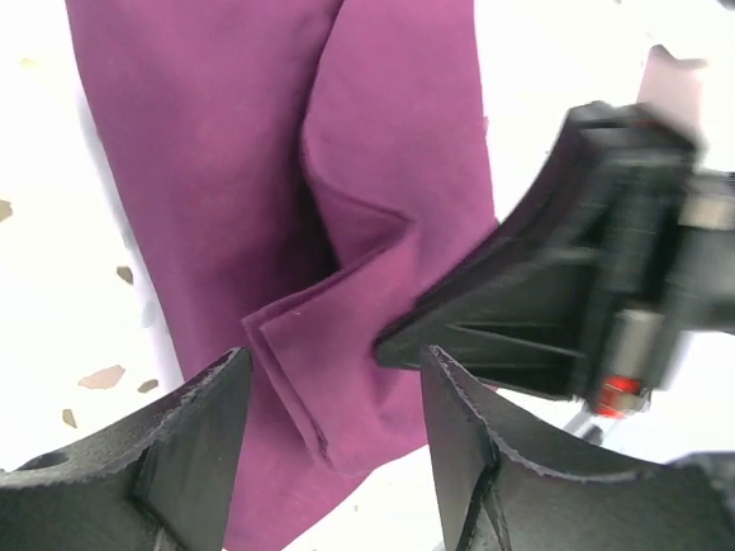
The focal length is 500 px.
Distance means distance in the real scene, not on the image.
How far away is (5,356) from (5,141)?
0.088 metres

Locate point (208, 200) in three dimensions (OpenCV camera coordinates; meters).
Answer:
(-0.065, -0.031, 0.201)

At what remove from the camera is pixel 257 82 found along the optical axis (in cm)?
21.8

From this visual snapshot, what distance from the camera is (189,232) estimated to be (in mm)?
203

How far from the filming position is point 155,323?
0.244m

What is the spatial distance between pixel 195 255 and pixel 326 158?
78 millimetres

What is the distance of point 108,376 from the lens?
0.765 feet

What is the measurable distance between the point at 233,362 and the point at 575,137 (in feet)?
0.426

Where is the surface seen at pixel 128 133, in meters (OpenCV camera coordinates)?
(-0.095, -0.056, 0.194)

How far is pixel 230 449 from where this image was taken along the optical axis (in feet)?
0.398

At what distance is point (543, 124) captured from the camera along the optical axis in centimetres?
44.9

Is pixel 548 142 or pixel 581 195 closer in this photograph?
pixel 581 195

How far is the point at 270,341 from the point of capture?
16.3cm

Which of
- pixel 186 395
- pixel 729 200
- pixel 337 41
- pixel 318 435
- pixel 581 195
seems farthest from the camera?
pixel 337 41

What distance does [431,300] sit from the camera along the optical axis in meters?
0.199

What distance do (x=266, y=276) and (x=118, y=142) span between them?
0.272 feet

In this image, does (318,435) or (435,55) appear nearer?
(318,435)

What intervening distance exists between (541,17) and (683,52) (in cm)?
31.6

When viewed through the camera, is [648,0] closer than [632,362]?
Yes

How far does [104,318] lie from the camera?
0.226 metres

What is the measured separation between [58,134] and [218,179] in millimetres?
69

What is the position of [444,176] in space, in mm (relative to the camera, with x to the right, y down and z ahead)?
(49, -63, 316)

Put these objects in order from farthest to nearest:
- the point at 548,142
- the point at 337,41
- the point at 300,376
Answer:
the point at 548,142, the point at 337,41, the point at 300,376
